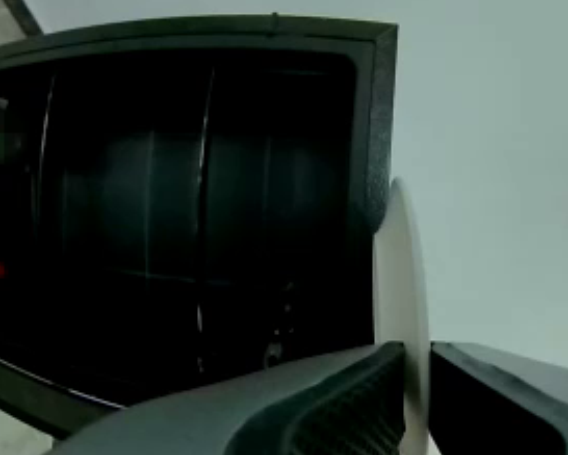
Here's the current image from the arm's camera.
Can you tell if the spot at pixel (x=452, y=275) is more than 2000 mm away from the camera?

No

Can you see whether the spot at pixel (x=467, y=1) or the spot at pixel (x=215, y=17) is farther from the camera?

The spot at pixel (x=467, y=1)

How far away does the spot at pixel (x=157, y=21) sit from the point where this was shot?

Approx. 283 mm

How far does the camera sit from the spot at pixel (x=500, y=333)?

Approx. 794 mm

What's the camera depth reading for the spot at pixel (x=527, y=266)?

Approx. 797 mm

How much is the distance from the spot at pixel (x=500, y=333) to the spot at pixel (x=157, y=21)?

Approx. 1072 mm

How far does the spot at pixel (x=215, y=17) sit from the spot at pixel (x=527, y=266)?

Approx. 1041 mm

